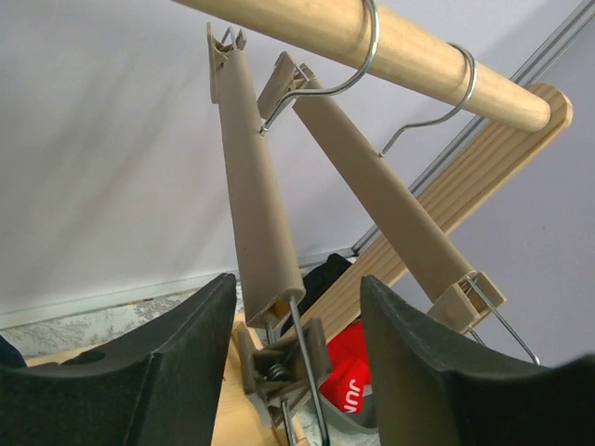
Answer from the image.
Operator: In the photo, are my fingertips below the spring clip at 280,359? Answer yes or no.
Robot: No.
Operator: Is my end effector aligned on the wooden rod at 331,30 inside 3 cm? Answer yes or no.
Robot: No
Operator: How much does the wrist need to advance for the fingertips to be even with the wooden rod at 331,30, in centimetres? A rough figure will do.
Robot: 7 cm ahead.
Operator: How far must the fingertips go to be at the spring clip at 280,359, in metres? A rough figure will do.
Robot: It's 0.03 m.
